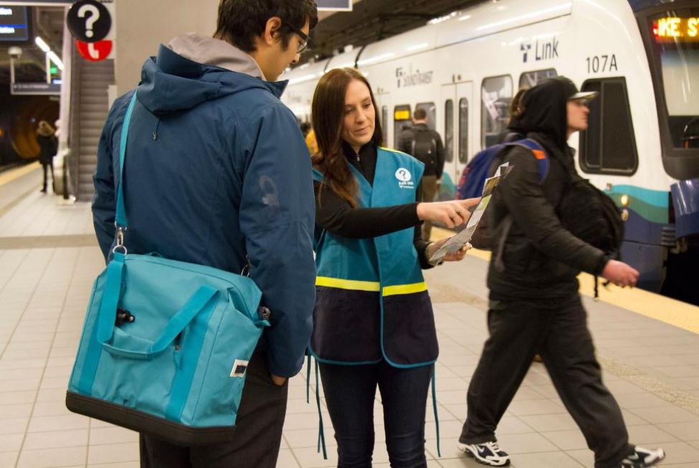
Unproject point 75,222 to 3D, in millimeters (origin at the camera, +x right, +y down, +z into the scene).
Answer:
(-4336, -187, 14820)

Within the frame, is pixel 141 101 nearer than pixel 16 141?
Yes

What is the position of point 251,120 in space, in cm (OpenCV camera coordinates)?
(-22, -25, 206)

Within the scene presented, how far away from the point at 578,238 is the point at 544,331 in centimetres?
43

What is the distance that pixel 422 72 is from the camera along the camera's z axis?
530 inches

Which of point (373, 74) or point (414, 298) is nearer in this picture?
point (414, 298)

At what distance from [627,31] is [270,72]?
6.79m

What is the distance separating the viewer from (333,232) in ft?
9.86

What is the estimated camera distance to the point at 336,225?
2961 mm

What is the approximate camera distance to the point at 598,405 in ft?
12.3

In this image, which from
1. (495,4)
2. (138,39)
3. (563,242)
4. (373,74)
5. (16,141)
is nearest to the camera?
(563,242)

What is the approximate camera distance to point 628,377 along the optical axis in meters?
5.60

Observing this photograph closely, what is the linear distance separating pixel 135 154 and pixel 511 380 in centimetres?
239

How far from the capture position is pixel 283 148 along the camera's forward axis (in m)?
2.05

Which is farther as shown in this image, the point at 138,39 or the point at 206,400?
the point at 138,39

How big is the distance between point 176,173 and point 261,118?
235 millimetres

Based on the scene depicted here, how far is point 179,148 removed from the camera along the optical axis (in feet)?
6.92

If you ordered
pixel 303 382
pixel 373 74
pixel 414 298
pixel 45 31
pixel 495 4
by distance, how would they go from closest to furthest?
pixel 414 298 → pixel 303 382 → pixel 495 4 → pixel 373 74 → pixel 45 31

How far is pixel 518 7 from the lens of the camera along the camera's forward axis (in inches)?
405

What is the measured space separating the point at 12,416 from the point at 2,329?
7.38 feet

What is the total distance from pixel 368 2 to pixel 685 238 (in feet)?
51.2

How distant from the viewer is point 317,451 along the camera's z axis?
3887mm

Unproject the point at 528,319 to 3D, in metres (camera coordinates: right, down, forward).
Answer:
(0.75, 0.36, 3.91)
